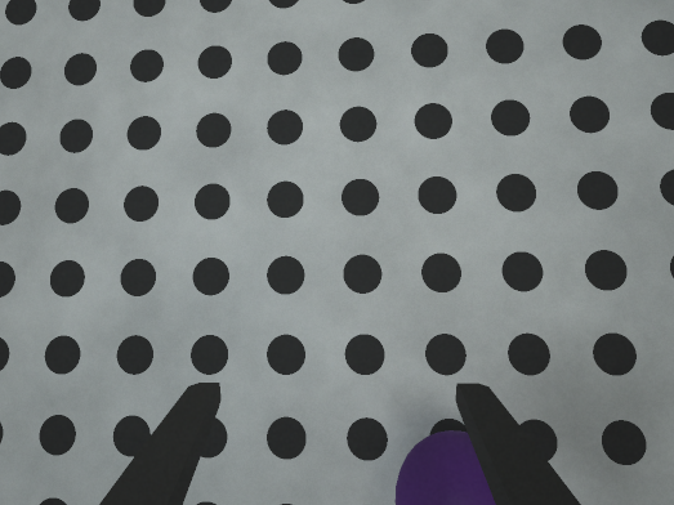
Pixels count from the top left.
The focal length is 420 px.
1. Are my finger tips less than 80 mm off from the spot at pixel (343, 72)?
No
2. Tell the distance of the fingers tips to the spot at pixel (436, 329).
14.4 cm
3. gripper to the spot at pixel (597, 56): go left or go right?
Right
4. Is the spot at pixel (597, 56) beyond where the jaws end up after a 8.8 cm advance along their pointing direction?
Yes
